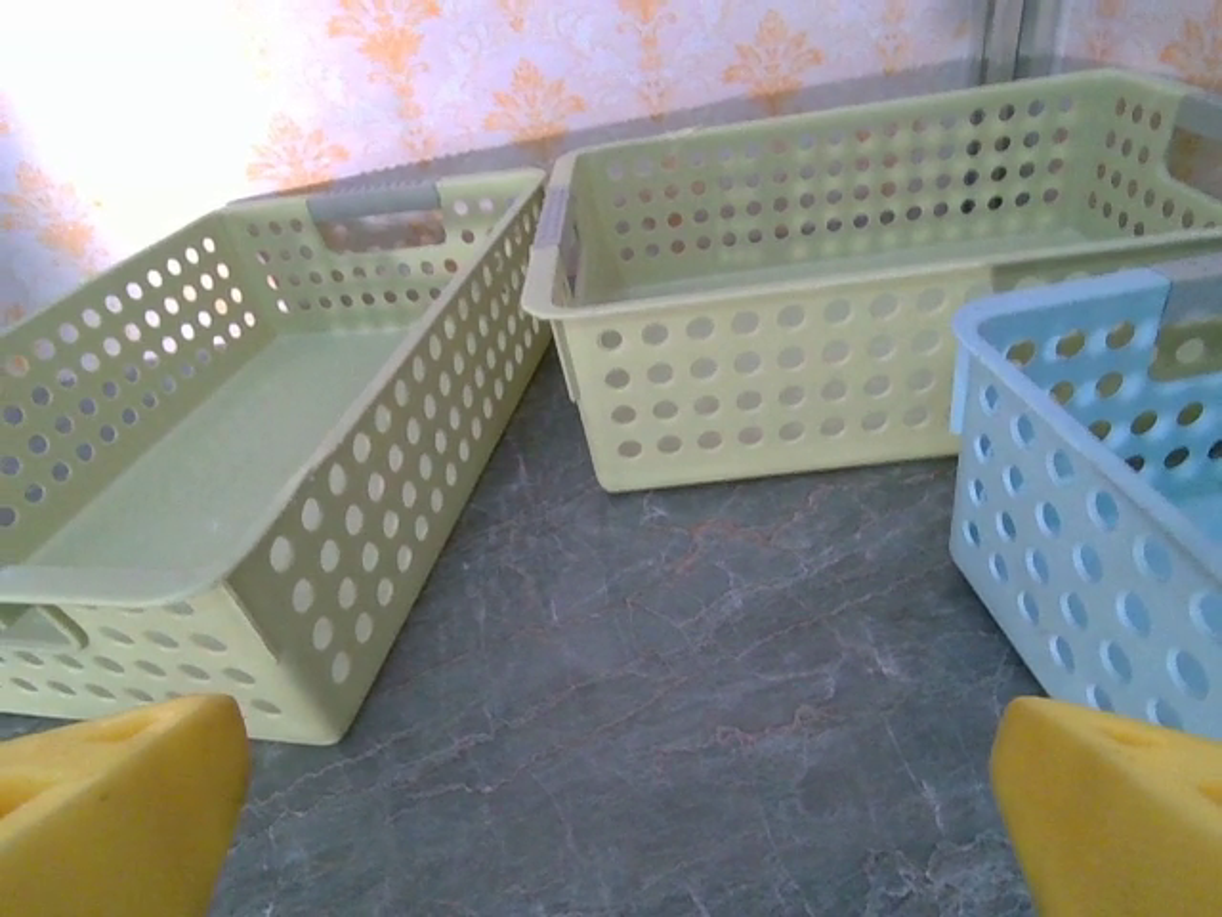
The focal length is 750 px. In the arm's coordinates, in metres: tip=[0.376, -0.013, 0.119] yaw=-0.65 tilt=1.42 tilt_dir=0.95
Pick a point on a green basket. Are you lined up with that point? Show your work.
Green basket: pixel (764, 365)
Where the gripper would land, going straight down: below the image
Error right in the image: about 0.041 m
Error up in the image: about 0.168 m
Image right, in the arm's axes = (cos(yaw), sin(yaw)) = (cos(-0.65), sin(-0.65)) = (0.796, -0.605)
Image up, in the arm's axes = (-sin(yaw), cos(yaw)) = (0.605, 0.796)
Move = error right * image right + error up * image up = 0.041 * (0.796, -0.605) + 0.168 * (0.605, 0.796) = (0.134, 0.109) m
Goal = tip + move = (0.376, -0.013) + (0.134, 0.109) = (0.510, 0.096) m
Distance to move = sqrt(0.134^2 + 0.109^2) = 0.173 m
Lined up (within 0.02 m)? 0.173 >= 0.02, so no
